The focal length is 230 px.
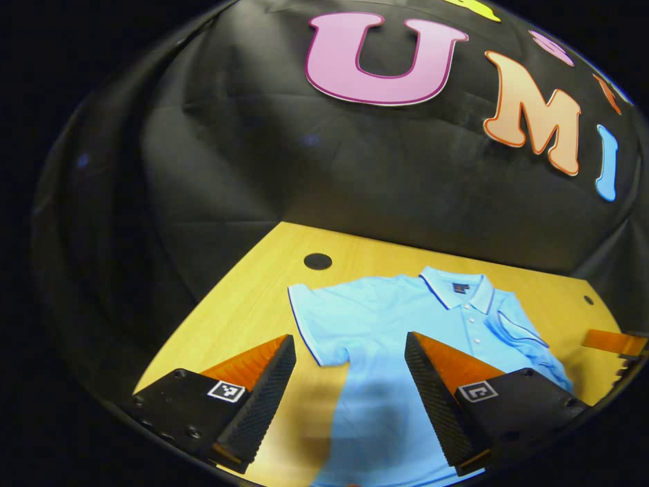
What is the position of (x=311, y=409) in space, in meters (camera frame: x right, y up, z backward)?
(-0.022, -0.197, -0.170)

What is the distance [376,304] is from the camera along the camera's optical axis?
12.87 inches

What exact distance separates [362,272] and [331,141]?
0.979 feet

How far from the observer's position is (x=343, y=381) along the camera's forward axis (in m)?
0.204

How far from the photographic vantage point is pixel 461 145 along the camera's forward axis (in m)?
0.329

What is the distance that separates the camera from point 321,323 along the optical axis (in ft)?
0.929

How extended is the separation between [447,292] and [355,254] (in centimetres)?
20.0

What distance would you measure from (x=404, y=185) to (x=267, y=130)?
321mm

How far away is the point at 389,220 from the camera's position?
46.3cm

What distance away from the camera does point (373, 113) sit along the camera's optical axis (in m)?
0.346

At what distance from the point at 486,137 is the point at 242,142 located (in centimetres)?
51.7

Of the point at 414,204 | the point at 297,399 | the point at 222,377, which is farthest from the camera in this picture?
the point at 414,204

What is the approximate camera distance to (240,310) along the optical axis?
0.284m

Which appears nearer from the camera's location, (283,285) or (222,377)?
(222,377)

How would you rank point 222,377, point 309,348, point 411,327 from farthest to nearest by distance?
point 411,327
point 309,348
point 222,377

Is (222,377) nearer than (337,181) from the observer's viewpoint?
Yes

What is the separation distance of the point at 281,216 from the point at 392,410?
19.14 inches

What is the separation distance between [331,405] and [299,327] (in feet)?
0.400

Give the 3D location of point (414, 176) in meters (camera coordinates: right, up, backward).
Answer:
(0.175, 0.155, -0.396)

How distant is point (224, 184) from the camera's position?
1.556 ft

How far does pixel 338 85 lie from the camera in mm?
324

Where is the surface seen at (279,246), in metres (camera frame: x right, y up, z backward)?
(-0.092, -0.007, -0.443)

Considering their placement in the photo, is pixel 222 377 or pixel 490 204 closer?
pixel 222 377
